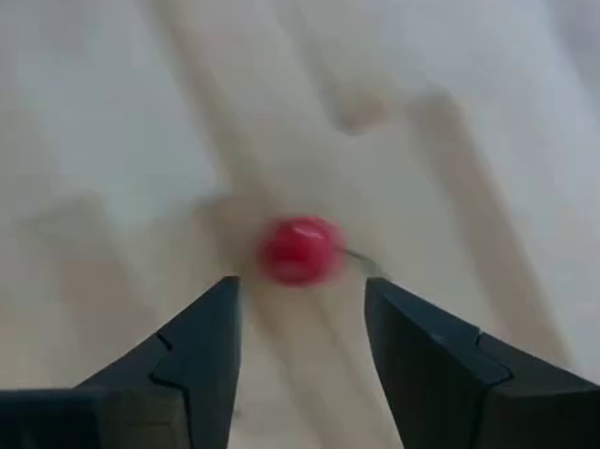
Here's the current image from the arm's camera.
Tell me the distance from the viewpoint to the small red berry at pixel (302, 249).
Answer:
Approximately 14.6 cm.
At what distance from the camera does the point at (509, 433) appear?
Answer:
Approximately 5.6 cm.
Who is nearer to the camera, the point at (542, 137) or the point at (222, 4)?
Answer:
The point at (222, 4).
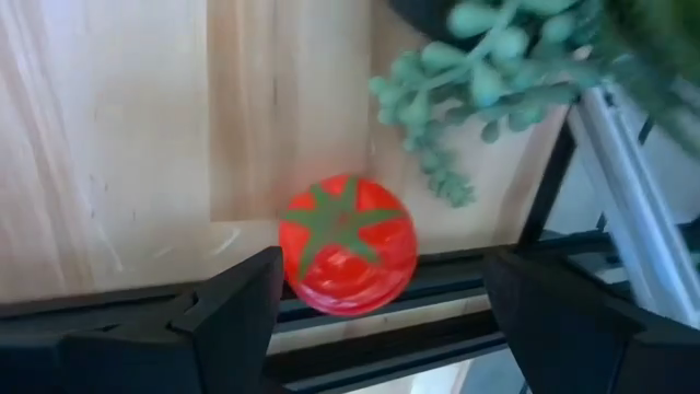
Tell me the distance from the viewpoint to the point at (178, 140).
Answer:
Approximately 15.2 cm.
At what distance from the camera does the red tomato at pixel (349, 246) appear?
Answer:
Approximately 12.9 cm.
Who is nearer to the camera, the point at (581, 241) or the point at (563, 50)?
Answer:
The point at (563, 50).
